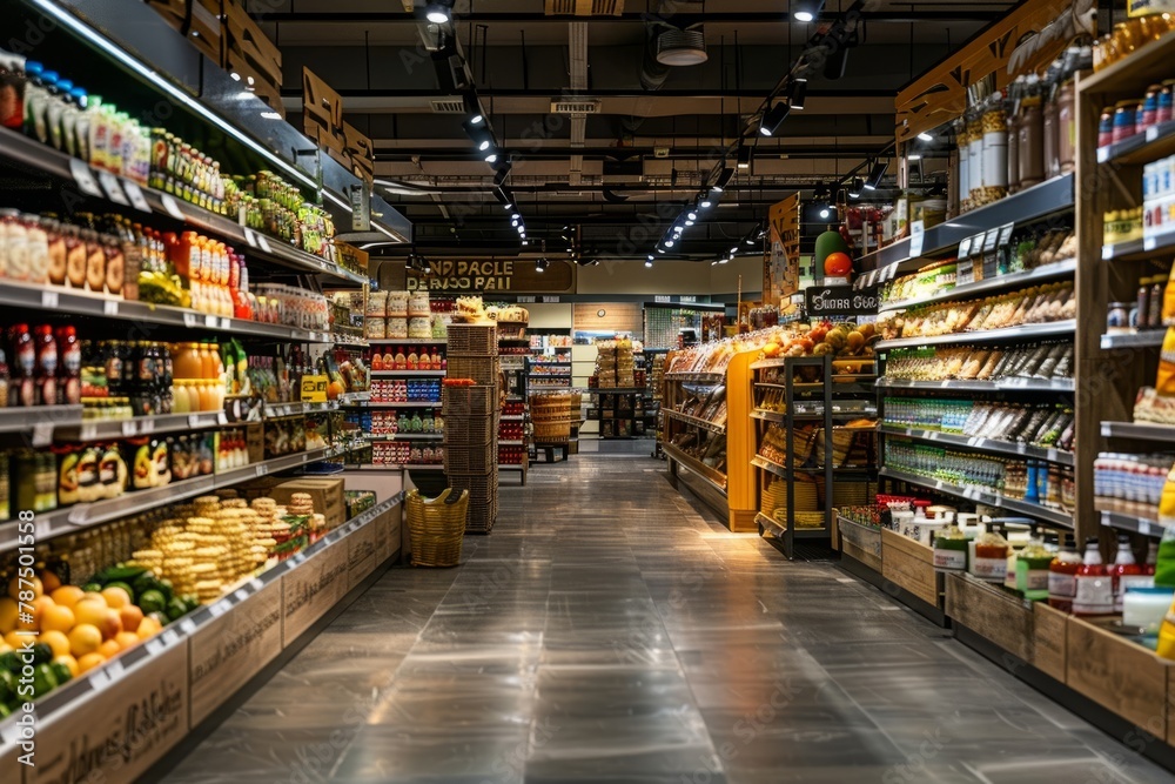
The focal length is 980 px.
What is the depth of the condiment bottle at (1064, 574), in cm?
402.7
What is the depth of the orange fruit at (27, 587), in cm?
308.8
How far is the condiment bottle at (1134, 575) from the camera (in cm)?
386.3
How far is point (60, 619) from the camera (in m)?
3.068
